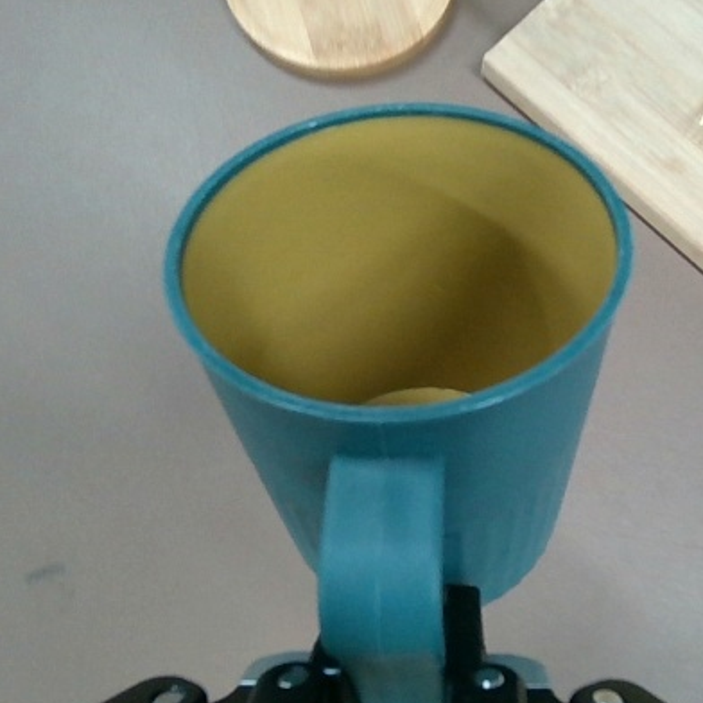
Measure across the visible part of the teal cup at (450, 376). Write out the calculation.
Physical span ≈ 10.7 cm
Edges: (331, 115), (535, 563)
Apparent span = sqrt((535 - 331)^2 + (563 - 115)^2) = 492 px
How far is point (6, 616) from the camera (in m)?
0.347
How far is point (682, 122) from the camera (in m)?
0.384
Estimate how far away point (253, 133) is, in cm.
39.3
